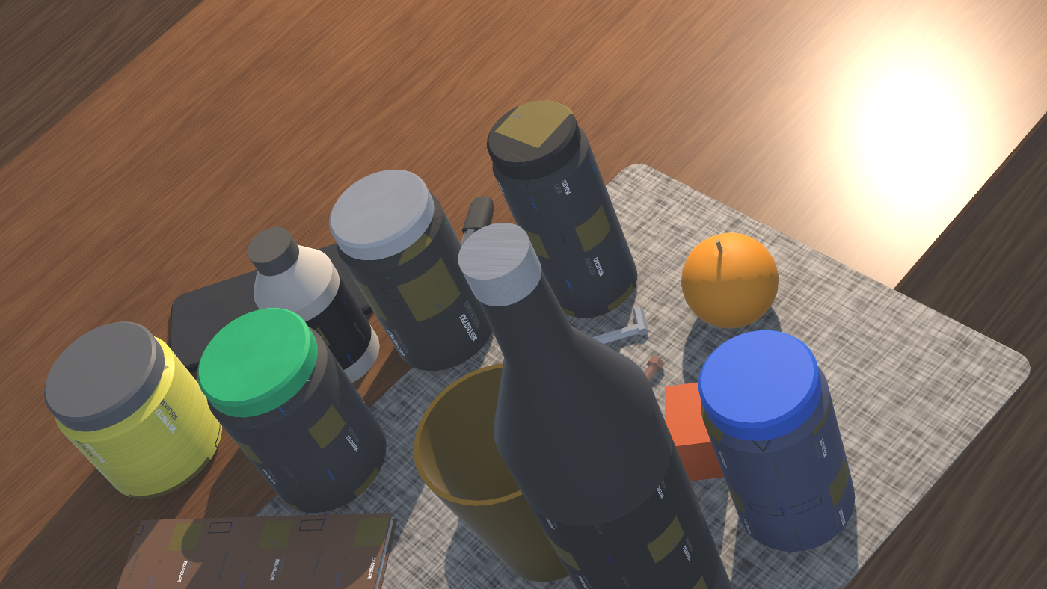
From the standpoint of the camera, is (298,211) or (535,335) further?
(298,211)

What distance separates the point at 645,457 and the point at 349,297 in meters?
0.355

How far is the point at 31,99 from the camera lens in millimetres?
2694

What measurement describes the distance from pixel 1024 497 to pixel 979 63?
0.736m

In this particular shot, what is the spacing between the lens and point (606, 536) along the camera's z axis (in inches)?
26.01

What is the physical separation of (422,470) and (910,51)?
488 millimetres

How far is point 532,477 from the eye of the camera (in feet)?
2.081

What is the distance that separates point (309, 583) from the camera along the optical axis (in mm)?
857

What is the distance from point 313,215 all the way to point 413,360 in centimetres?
20.3

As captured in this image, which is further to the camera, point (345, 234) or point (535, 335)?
point (345, 234)

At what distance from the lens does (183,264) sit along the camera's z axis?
1.099 m

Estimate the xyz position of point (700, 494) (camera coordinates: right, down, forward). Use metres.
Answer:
(0.102, 0.116, 0.824)

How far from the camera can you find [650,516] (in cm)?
66.2

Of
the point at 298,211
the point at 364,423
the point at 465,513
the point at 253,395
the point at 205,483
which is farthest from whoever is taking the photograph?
the point at 298,211

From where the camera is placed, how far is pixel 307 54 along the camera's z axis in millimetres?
1228

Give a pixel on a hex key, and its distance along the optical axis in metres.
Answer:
(627,330), 0.911 metres

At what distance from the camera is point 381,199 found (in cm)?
87.5

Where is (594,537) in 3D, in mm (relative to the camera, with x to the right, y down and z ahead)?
(33, 113, 661)
